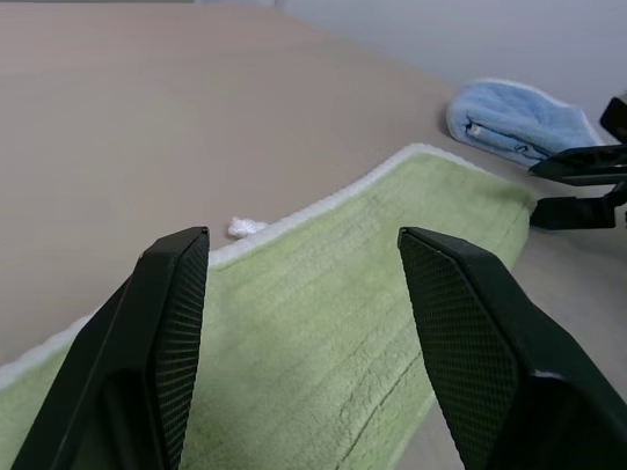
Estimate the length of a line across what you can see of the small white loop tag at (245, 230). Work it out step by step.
Real size ≈ 1.7 cm
Edges: (227, 227), (258, 232)
Size in the image = √((258 - 227)² + (232 - 227)²) = 31 px
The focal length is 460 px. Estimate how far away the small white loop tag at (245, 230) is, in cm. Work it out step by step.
Depth = focal length · real size / size in the image = 460 · 1.7 / 31 = 25.2 cm
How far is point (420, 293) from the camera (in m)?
0.093
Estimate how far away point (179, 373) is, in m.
0.072
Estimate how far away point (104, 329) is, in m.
0.067
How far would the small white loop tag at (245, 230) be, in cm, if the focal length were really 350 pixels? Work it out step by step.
Depth = focal length · real size / size in the image = 350 · 1.7 / 31 = 19.2 cm
